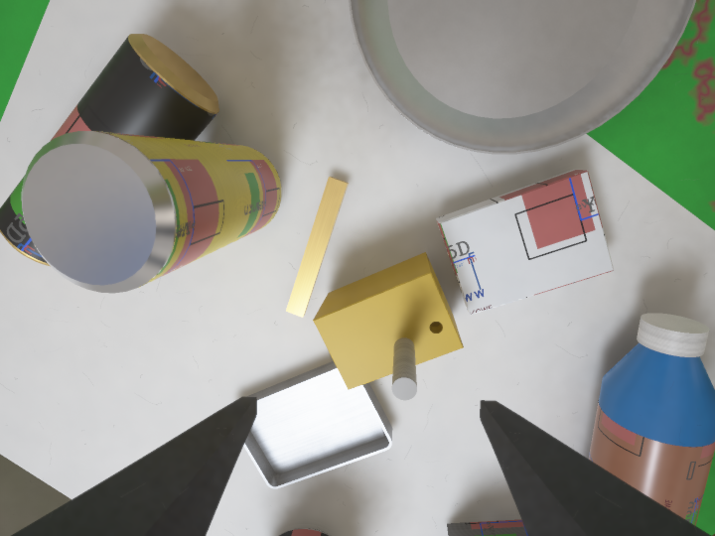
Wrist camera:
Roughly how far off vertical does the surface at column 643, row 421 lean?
approx. 49 degrees

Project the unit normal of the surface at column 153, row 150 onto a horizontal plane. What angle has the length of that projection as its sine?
approx. 90 degrees

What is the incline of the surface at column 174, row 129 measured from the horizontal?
approx. 58 degrees

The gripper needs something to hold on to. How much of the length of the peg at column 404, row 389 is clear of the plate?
approx. 4.3 cm

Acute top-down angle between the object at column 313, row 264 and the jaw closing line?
approx. 71 degrees

